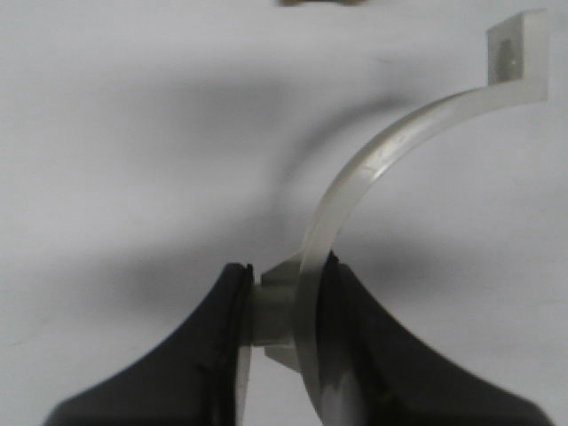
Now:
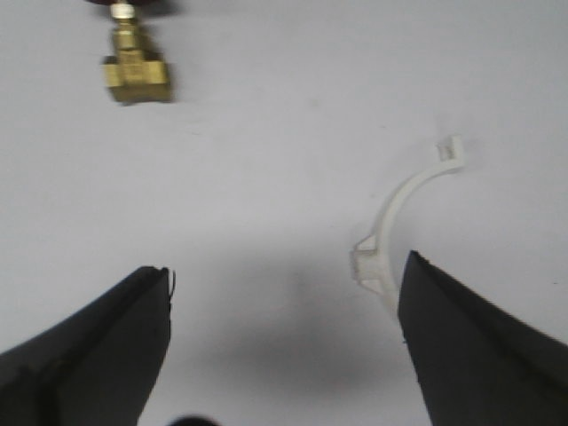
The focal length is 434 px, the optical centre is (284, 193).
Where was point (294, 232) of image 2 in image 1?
[512, 208]
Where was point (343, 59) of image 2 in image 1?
out of view
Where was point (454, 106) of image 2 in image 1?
out of view
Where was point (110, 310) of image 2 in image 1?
on the gripper
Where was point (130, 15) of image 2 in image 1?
out of view
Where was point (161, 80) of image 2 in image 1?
out of view
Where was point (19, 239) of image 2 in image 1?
[149, 201]
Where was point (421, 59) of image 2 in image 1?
out of view
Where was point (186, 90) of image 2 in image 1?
out of view
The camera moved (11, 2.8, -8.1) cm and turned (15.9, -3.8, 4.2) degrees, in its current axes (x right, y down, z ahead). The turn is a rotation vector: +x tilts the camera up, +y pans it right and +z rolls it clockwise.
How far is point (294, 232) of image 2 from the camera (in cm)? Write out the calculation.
Same point in image 1: (512, 208)
Lens distortion: small
With the camera's turn undone = (512, 208) rotated by (-15.9, 3.8, -4.2) degrees = (567, 316)
Parallax in x = 567 − 294 = 273 px
Pixels from centre = 567 − 284 = 283 px
Depth = (focal length × move right − pixels from centre × move ahead) ÷ parallax = (434 × 11 − 283 × (-8.1)) ÷ 273 = (4774 − (-2292.3)) ÷ 273 = 7066.3 ÷ 273 = 25.9 cm
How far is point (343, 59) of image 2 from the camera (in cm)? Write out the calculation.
Same point in image 1: out of view, so can't triangulate
Estimated depth ≈ 28.0 cm
